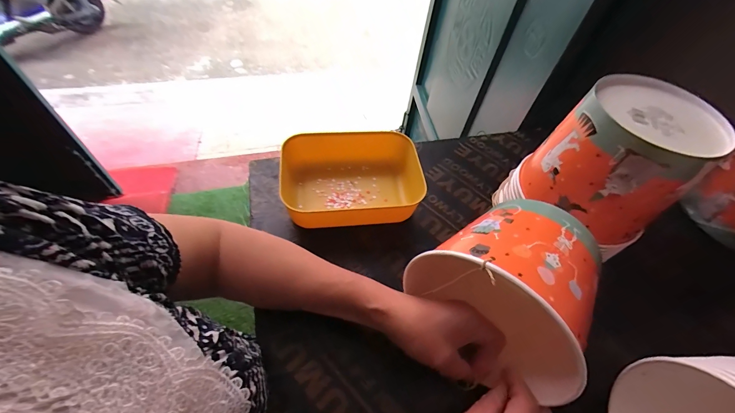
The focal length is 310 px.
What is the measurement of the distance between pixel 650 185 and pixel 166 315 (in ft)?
1.44

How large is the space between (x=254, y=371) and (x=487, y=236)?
23.0 cm

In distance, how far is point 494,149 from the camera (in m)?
0.56

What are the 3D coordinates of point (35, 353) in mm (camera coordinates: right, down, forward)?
(-155, 69, 145)

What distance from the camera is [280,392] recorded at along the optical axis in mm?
315

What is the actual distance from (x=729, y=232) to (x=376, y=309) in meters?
0.55

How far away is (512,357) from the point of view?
12.17 inches

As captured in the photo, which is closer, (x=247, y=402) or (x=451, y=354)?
(x=247, y=402)

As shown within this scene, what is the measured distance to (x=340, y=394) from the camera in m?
0.32

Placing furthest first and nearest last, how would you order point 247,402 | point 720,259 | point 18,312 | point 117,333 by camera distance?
1. point 720,259
2. point 247,402
3. point 117,333
4. point 18,312

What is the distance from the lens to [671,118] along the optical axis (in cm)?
32.5

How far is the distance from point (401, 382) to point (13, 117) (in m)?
1.28

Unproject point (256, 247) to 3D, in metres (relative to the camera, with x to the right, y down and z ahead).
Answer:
(-0.117, 0.044, 0.331)

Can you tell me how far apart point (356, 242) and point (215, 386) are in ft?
0.82

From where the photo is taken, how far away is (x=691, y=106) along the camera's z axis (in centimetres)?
32.2

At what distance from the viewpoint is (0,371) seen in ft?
0.44

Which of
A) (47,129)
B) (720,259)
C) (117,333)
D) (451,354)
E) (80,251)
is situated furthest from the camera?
(47,129)

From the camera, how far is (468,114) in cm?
86.9

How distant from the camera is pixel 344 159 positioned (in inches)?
19.23

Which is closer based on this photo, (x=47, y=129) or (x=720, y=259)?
(x=720, y=259)

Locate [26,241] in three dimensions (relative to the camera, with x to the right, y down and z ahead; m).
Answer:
(-0.183, 0.019, 0.168)

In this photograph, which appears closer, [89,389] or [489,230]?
[89,389]

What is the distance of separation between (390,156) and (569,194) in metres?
0.24
